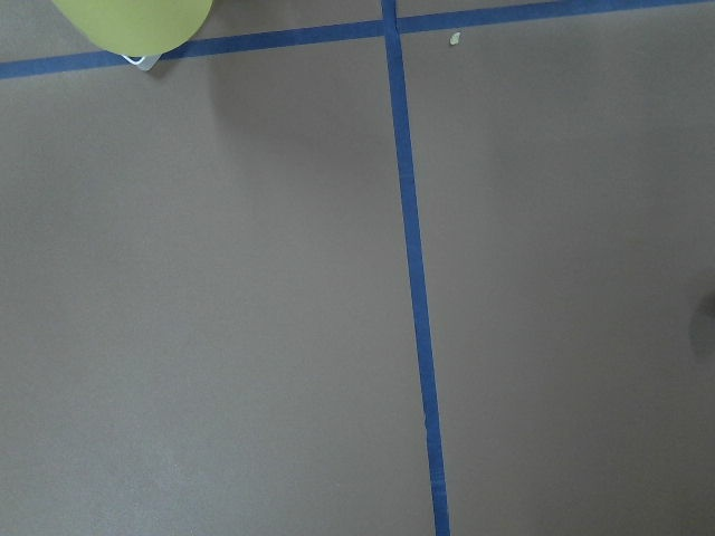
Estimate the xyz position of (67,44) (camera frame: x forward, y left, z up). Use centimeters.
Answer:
(32.6, 18.3, 14.3)

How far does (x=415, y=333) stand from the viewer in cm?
34.5

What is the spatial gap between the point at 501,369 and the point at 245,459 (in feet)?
0.600

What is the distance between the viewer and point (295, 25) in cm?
32.6

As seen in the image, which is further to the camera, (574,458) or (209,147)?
(574,458)

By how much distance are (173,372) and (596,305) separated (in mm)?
284

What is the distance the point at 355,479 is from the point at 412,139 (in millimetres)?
231

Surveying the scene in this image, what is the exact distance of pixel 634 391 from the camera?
13.80 inches

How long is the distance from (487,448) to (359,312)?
12.8 centimetres

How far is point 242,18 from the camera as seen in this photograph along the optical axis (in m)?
0.326

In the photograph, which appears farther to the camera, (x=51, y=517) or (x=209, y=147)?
(x=51, y=517)

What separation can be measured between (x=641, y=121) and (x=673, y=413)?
0.197 metres

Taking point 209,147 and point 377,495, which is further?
point 377,495

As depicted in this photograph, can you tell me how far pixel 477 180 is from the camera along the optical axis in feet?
1.104

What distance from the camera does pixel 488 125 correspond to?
333 millimetres

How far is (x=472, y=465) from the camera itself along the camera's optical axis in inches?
13.94

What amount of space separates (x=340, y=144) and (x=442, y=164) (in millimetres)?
67

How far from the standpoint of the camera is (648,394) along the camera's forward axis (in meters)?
0.351

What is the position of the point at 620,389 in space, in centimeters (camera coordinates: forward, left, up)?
(35.0, -17.7, -8.0)

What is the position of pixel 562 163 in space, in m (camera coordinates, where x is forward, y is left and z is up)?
(0.336, -0.132, 0.070)

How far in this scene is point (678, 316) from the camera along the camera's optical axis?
0.346 meters
